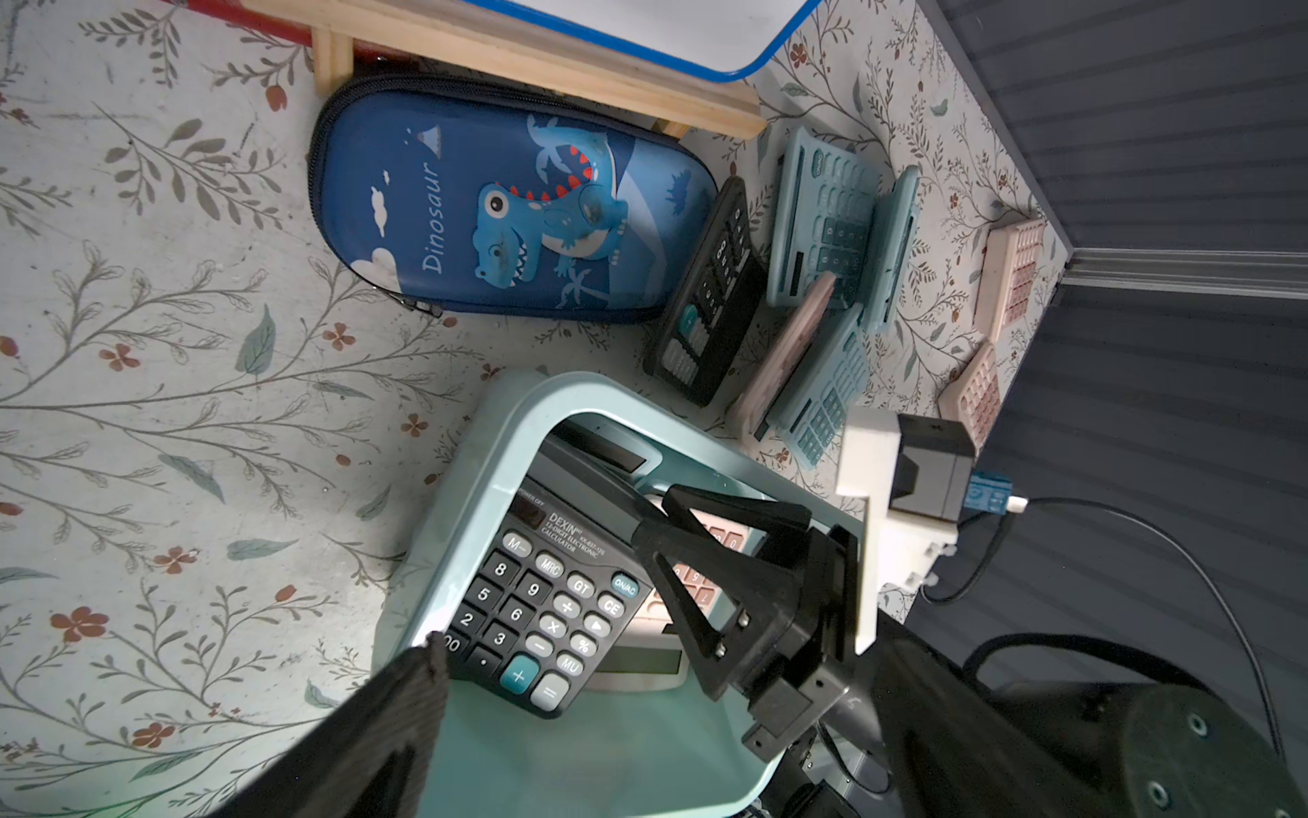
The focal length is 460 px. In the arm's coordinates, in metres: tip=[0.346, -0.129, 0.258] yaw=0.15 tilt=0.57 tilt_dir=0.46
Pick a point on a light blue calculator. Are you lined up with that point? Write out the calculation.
Light blue calculator: pixel (806, 416)
Spot straight below the gripper: (519, 481)
Error right in the image ≈ 0.283 m
Error up in the image ≈ -0.054 m, after correcting for the viewing angle (in raw pixels, the point is above the landing spot)
Image right, in the arm's axes = (cos(yaw), sin(yaw)) = (cos(0.15), sin(0.15)) = (0.989, 0.149)
Image up, in the arm's axes = (-sin(yaw), cos(yaw)) = (-0.149, 0.989)
Move = error right · image right + error up · image up = 0.283 · (0.989, 0.149) + (-0.054) · (-0.149, 0.989) = (0.288, -0.011) m
New position = tip + move = (0.346, -0.129) + (0.288, -0.011) = (0.634, -0.140) m
Length of the move = √(0.288² + (-0.011)²) = 0.288 m
Lined up (within 0.02 m)? 0.288 ≥ 0.02, so no
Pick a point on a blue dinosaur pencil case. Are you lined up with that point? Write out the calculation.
Blue dinosaur pencil case: pixel (492, 200)
Spot straight below the gripper: (519, 481)
Error right in the image ≈ 0.024 m, after correcting for the viewing angle (in raw pixels, the point is left of the landing spot)
Error up in the image ≈ 0.104 m
Image right, in the arm's axes = (cos(yaw), sin(yaw)) = (cos(0.15), sin(0.15)) = (0.989, 0.149)
Image up, in the arm's axes = (-sin(yaw), cos(yaw)) = (-0.149, 0.989)
Move = error right · image right + error up · image up = 0.024 · (0.989, 0.149) + 0.104 · (-0.149, 0.989) = (0.008, 0.106) m
New position = tip + move = (0.346, -0.129) + (0.008, 0.106) = (0.354, -0.023) m
Length of the move = √(0.008² + 0.106²) = 0.106 m
Lined up (within 0.02 m)? 0.106 ≥ 0.02, so no
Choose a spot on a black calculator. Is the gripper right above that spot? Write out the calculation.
Black calculator: pixel (561, 586)
Spot straight below the gripper: (519, 481)
Error right in the image ≈ 0.031 m
Error up in the image ≈ -0.093 m
Image right, in the arm's axes = (cos(yaw), sin(yaw)) = (cos(0.15), sin(0.15)) = (0.989, 0.149)
Image up, in the arm's axes = (-sin(yaw), cos(yaw)) = (-0.149, 0.989)
Move = error right · image right + error up · image up = 0.031 · (0.989, 0.149) + (-0.093) · (-0.149, 0.989) = (0.045, -0.087) m
New position = tip + move = (0.346, -0.129) + (0.045, -0.087) = (0.391, -0.216) m
Length of the move = √(0.045² + (-0.087)²) = 0.098 m
Lined up (within 0.02 m)? 0.098 ≥ 0.02, so no
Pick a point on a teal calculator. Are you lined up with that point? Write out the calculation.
Teal calculator: pixel (828, 189)
Spot straight below the gripper: (519, 481)
Error right in the image ≈ 0.295 m
Error up in the image ≈ 0.124 m
Image right, in the arm's axes = (cos(yaw), sin(yaw)) = (cos(0.15), sin(0.15)) = (0.989, 0.149)
Image up, in the arm's axes = (-sin(yaw), cos(yaw)) = (-0.149, 0.989)
Move = error right · image right + error up · image up = 0.295 · (0.989, 0.149) + 0.124 · (-0.149, 0.989) = (0.273, 0.167) m
New position = tip + move = (0.346, -0.129) + (0.273, 0.167) = (0.619, 0.038) m
Length of the move = √(0.273² + 0.167²) = 0.320 m
Lined up (within 0.02 m)? 0.320 ≥ 0.02, so no
